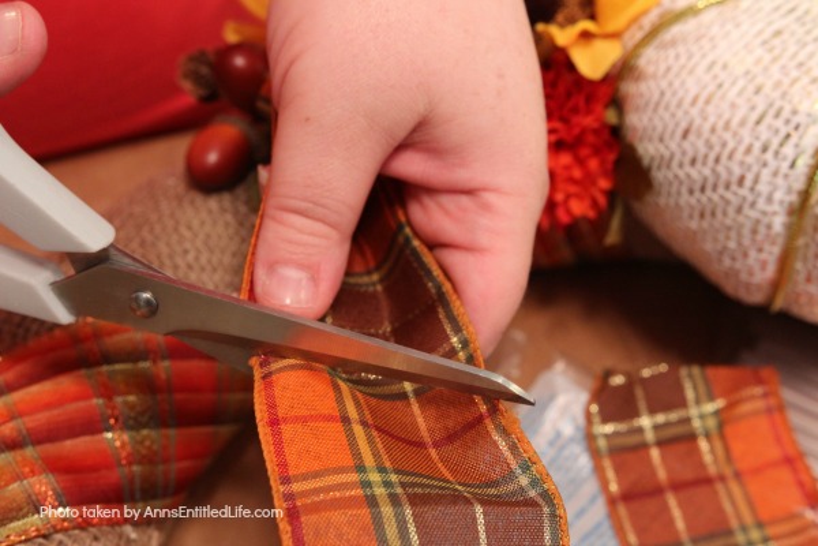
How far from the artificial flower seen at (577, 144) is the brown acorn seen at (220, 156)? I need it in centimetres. 10.8 cm
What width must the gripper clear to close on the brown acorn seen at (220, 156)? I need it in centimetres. 2.0 cm
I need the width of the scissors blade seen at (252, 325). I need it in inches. 0.6 in
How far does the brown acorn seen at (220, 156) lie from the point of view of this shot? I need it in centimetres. 37.0 cm
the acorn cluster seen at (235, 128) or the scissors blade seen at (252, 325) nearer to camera the scissors blade
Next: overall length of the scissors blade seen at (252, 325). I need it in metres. 0.114 m
